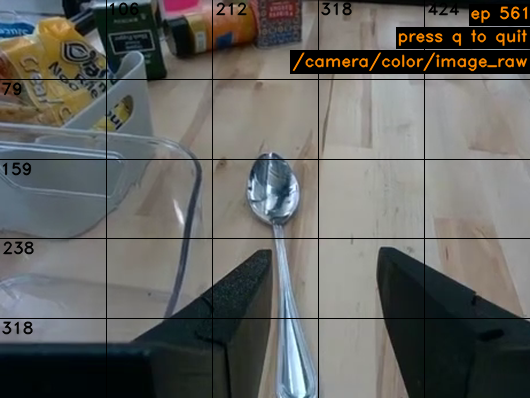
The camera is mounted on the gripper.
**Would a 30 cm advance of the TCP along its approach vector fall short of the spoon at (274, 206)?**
no

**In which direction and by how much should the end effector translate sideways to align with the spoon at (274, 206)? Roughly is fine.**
It's 2 cm left.

